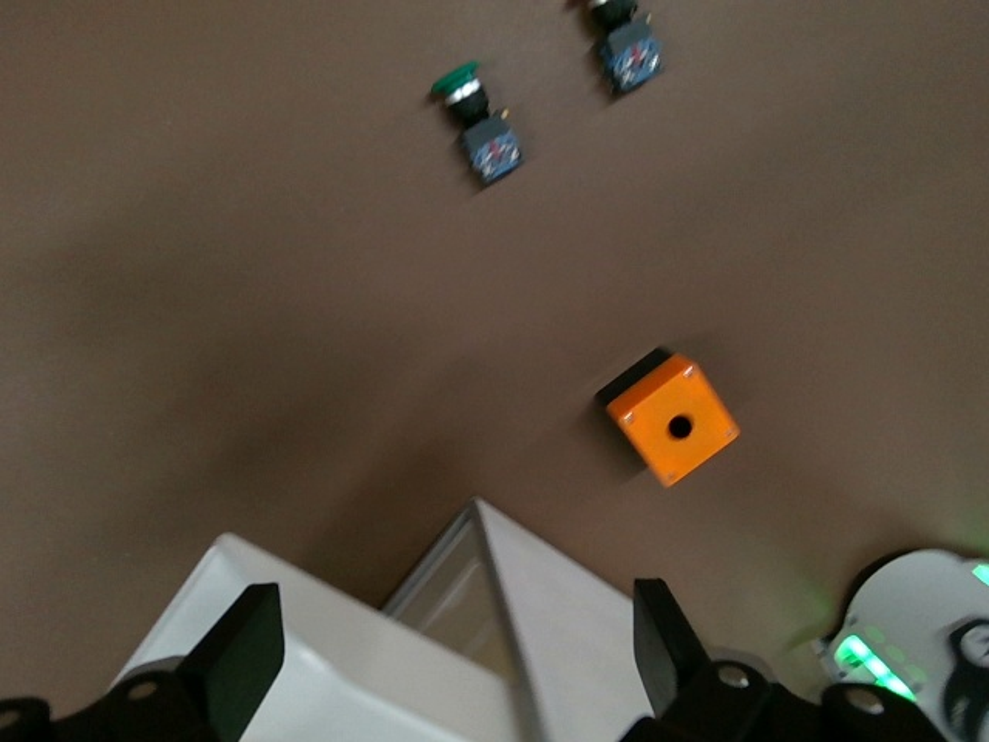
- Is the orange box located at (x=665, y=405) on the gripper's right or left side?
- The answer is right.
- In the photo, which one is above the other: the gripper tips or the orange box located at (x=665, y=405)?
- In the photo, the orange box located at (x=665, y=405) is above the gripper tips.
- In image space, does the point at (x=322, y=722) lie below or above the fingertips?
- In the picture, the point at (x=322, y=722) is below the fingertips.
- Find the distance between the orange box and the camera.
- Maybe 46.6 cm.
